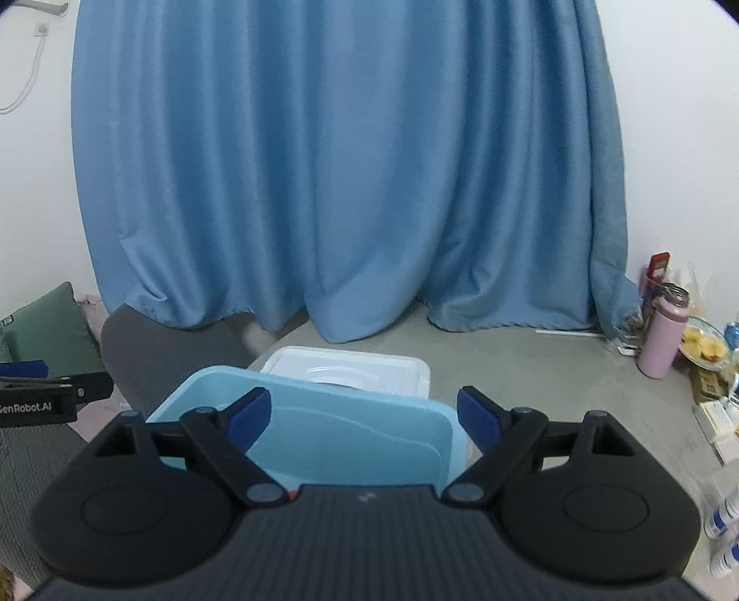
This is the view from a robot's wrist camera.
<question>Of pixel (x=186, y=109) and pixel (x=524, y=134), which one is farther from the camera? Answer in a sentence.</question>
<answer>Pixel (x=186, y=109) is farther.</answer>
<question>100 millimeters: is pixel (x=405, y=552) farther than that from the camera?</question>
<answer>no</answer>
<question>Quick check: how far is pixel (x=532, y=307) from pixel (x=524, y=134)? Tell me briefly.</question>
<answer>About 400 millimeters, straight-line.</answer>
<question>So how far away from us is pixel (x=486, y=133) in this picture? Answer in a sentence.</question>
<answer>The camera is 586 millimeters from pixel (x=486, y=133).</answer>
<question>Is pixel (x=532, y=307) more than 1700 millimeters from where the picture was taken?</question>
<answer>no</answer>
<question>Find the depth of pixel (x=185, y=140). Tell me briefly.</question>
<answer>About 695 millimeters from the camera.</answer>
<question>Work out how far pixel (x=552, y=483) is from the camera's viewpoint. Tell me briefly.</question>
<answer>Maybe 55 millimeters.</answer>
<question>Pixel (x=185, y=140) from pixel (x=552, y=483), distance? Answer in a sentence.</question>
<answer>My estimate is 938 millimeters.</answer>
